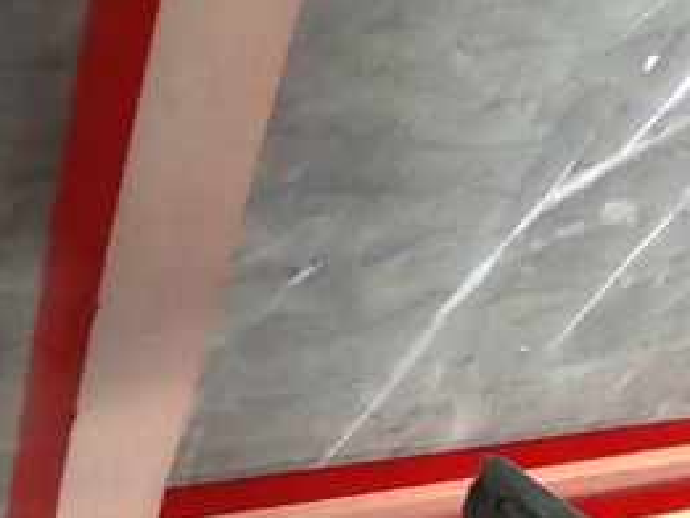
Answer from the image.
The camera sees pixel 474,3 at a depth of sixteen centimetres.
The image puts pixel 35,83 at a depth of fourteen centimetres.
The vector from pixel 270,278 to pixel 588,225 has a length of six centimetres.
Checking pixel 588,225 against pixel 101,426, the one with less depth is pixel 101,426.
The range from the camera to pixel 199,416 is eighteen centimetres.
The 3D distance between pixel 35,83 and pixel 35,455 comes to six centimetres.
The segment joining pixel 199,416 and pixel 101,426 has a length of three centimetres.
